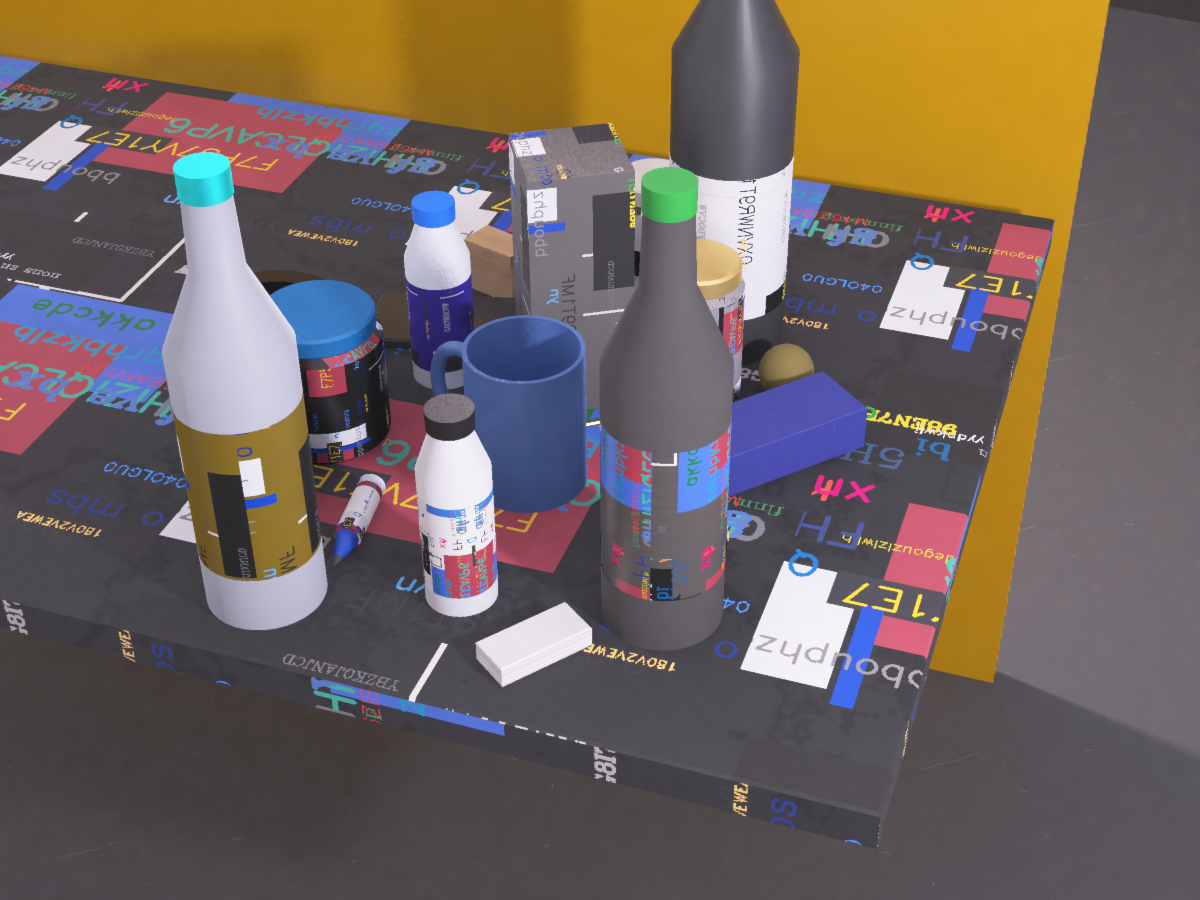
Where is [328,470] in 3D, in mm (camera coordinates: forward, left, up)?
(1249, 187, -14)

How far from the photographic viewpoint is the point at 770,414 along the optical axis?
4.069 ft

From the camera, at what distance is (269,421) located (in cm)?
103.4

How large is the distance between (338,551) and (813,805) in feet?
1.149

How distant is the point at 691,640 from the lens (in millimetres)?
1103

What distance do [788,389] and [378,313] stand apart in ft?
1.099

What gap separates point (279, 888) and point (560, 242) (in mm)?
797

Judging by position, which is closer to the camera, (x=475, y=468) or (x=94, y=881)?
(x=475, y=468)

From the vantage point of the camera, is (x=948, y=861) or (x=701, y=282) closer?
(x=701, y=282)

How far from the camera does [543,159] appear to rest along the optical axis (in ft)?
3.963

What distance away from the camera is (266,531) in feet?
3.529

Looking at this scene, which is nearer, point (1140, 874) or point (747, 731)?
point (747, 731)

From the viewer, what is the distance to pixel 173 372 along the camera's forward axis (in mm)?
1018

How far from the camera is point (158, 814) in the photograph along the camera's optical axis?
1.791 meters

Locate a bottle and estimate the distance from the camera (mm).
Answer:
(456, 510), 1077 mm

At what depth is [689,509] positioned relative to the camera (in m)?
1.039

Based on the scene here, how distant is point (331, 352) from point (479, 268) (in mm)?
250

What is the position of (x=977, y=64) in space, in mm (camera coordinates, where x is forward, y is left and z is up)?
(1540, -321, 328)
